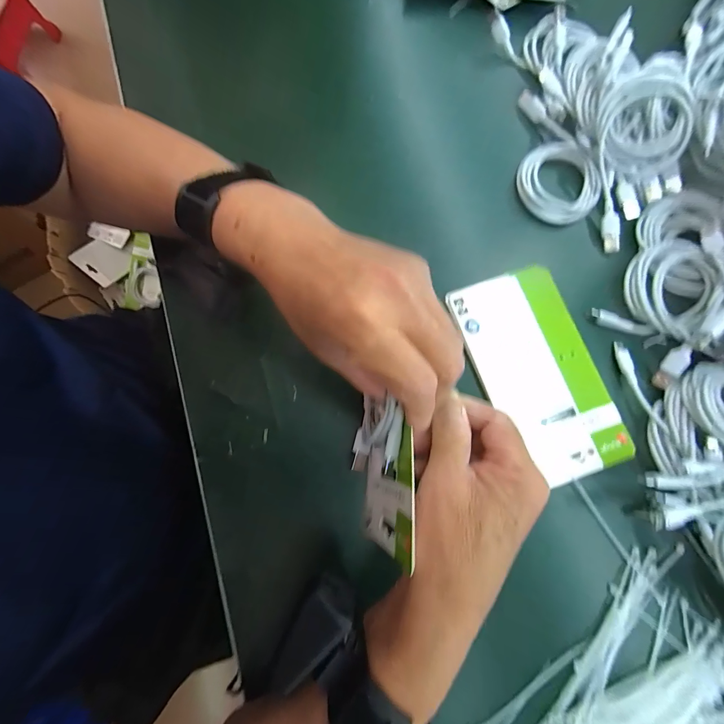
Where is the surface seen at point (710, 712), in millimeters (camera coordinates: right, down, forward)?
(245, 246, 248)

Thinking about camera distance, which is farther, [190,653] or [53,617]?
[190,653]

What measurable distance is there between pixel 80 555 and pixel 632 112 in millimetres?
571

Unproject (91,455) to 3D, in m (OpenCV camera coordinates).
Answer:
(-0.195, 0.067, 0.255)

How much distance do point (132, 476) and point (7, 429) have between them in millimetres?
91

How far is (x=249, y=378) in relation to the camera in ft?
1.015

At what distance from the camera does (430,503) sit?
0.197 metres

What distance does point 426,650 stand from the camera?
0.595 ft

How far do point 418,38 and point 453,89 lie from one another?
73mm

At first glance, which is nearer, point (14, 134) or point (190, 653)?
point (14, 134)

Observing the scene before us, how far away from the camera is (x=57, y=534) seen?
21.3 centimetres

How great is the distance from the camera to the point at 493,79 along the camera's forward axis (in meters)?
0.419

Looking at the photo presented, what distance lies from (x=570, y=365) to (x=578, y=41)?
0.347 m

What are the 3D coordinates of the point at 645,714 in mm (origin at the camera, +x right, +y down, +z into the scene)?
(198, 246, 247)

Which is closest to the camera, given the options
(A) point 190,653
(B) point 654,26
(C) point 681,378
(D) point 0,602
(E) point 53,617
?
(D) point 0,602

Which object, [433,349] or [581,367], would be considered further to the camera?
[581,367]

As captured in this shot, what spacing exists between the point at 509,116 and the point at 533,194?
17.2 cm

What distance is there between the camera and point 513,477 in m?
0.201

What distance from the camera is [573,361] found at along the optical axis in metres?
0.314

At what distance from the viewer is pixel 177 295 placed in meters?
0.323

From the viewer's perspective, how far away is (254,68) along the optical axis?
0.662 m

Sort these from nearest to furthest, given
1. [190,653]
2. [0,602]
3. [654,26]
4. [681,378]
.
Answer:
[0,602] → [681,378] → [190,653] → [654,26]

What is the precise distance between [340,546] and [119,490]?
173 millimetres
